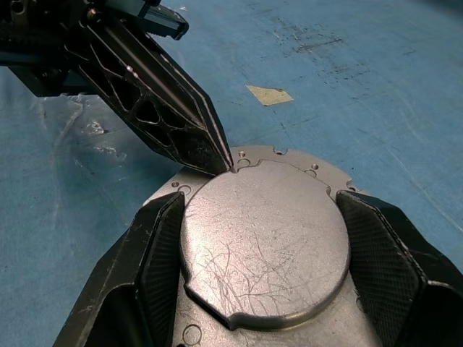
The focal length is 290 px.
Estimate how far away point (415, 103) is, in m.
0.192
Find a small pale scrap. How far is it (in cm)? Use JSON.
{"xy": [269, 94], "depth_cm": 19.2}
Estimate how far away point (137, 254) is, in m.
0.066
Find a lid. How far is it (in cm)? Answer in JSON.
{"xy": [265, 242], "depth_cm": 8.6}
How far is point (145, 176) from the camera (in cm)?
14.5
